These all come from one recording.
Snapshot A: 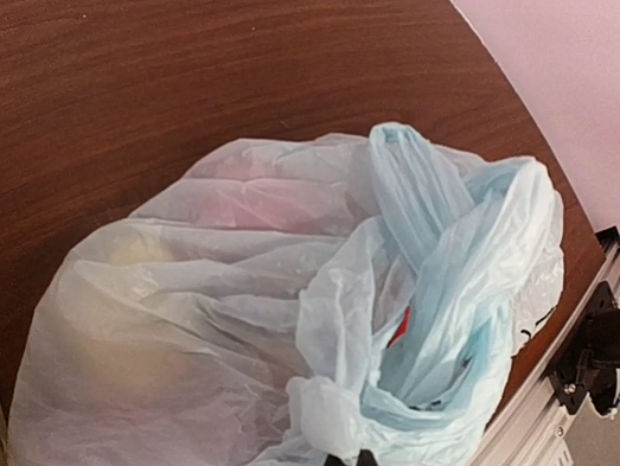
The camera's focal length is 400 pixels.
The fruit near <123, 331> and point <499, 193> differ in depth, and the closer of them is point <499, 193>.
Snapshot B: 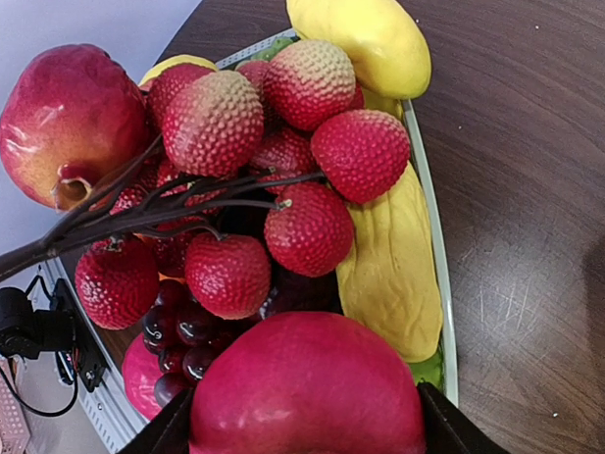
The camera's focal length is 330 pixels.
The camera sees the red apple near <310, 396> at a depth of 2.6 inches.
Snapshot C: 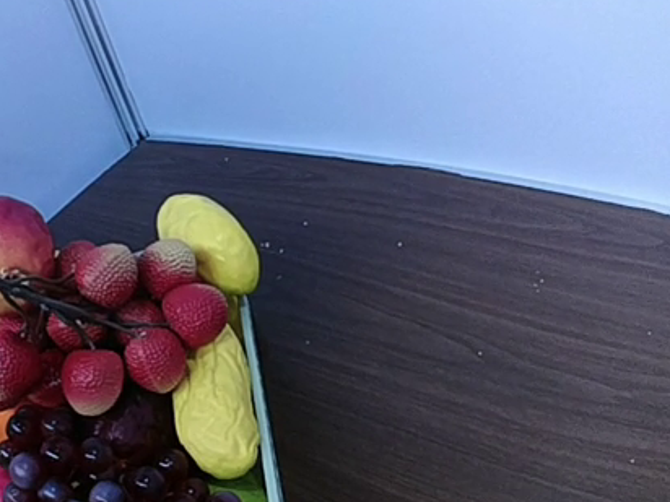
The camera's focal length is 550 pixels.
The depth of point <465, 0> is 20.4 inches.
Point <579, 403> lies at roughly 14.8 inches from the camera.
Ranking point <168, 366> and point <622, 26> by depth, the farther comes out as point <622, 26>.
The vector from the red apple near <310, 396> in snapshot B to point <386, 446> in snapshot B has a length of 0.9 inches.
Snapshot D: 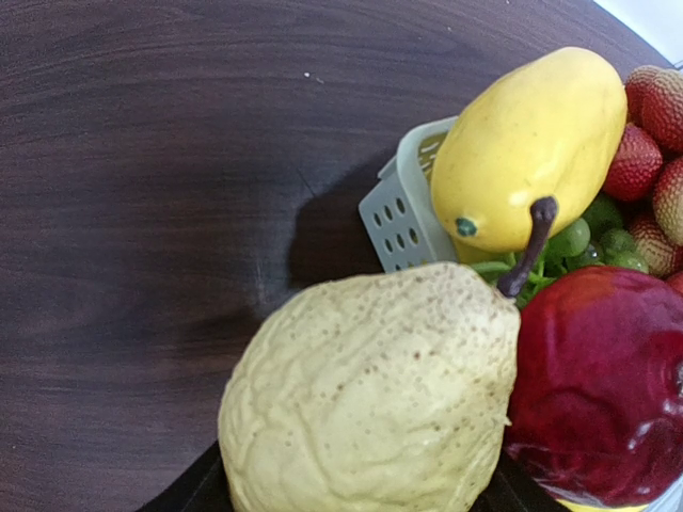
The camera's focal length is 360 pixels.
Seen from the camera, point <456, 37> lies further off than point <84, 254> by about 3.7 inches.
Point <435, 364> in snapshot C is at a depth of 16.8 inches.
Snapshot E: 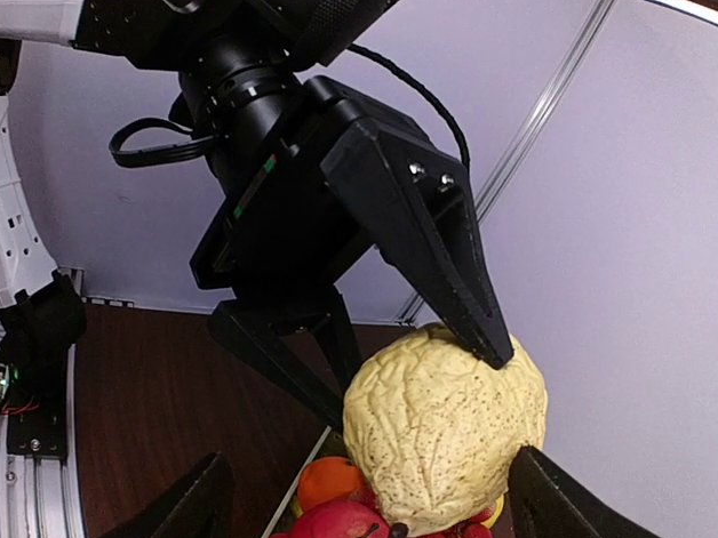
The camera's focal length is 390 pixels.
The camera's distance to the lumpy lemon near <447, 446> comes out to 3.4 inches.
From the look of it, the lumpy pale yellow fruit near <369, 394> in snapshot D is 2.2 inches from the camera.
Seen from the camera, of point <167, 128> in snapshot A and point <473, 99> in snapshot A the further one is point <473, 99> in snapshot A.
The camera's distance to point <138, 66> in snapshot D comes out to 6.9 inches.
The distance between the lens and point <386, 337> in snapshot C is 18.1 inches.
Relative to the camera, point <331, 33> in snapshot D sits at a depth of 8.6 inches.
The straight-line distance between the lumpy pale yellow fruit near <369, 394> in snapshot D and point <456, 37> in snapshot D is 12.0 inches.
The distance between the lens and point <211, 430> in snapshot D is 6.7 inches.
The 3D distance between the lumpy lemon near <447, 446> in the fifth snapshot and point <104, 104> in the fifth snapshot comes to 20.4 inches.
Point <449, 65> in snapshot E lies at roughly 22.5 inches from the camera.
